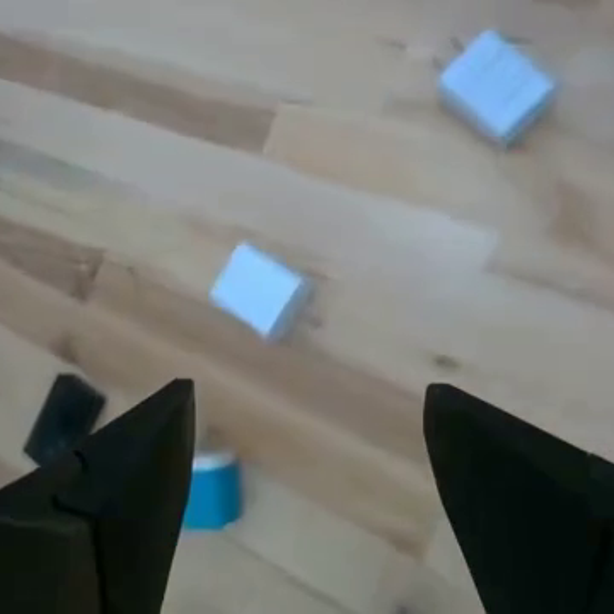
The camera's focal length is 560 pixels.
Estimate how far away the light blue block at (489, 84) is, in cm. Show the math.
Physical size ≈ 5.2 cm
Edge pixels: (455, 56), (534, 121)
Size in pixels = √((534 − 455)² + (121 − 56)²) = 102 px
Distance = focal length × physical size / size in pixels = 560 × 5.2 / 102 = 28.5 cm
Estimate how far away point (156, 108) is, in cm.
38.0
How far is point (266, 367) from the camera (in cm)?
33.4
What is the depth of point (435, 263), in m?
0.302
